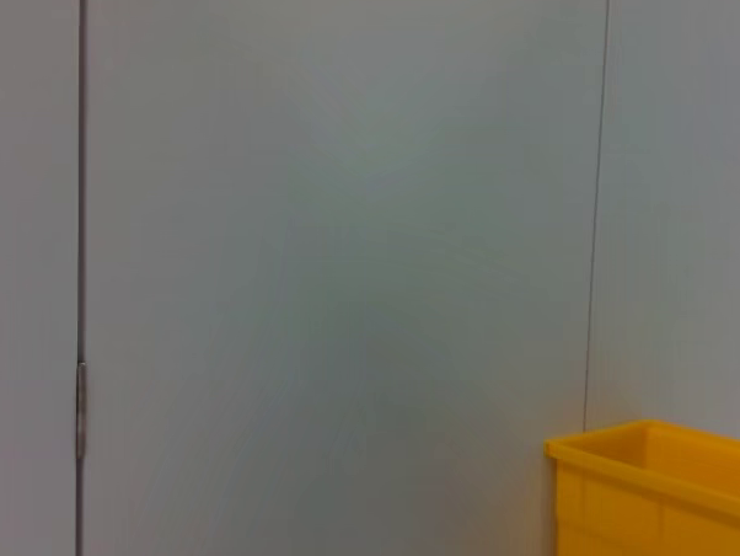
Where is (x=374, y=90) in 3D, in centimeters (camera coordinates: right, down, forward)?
(0.3, -11.4, 45.7)

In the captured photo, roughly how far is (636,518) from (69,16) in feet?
1.532

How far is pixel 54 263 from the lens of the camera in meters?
0.351

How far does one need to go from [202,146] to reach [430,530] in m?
0.298

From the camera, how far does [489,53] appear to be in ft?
1.684

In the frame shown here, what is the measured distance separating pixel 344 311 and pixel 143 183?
14.4 cm

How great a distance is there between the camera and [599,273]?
24.12 inches

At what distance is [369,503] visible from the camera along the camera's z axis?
0.476m

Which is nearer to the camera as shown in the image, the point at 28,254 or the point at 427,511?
the point at 28,254

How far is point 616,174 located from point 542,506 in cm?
27.1

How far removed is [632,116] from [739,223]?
0.224 m

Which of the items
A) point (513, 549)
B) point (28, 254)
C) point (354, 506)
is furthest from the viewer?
point (513, 549)

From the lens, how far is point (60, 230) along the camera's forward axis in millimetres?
351

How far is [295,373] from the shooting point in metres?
0.436

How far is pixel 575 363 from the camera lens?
60.1cm

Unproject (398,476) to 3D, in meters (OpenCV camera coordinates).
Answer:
(0.019, 0.130, 0.491)

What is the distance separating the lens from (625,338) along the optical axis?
0.645 m

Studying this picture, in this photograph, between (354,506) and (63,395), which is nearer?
(63,395)

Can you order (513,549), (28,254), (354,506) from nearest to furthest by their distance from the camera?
1. (28,254)
2. (354,506)
3. (513,549)

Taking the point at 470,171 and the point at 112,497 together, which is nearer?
the point at 112,497

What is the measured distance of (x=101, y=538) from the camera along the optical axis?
1.223 ft

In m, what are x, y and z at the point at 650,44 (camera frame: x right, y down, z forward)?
(0.233, -0.194, 0.634)

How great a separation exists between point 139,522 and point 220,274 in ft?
0.439
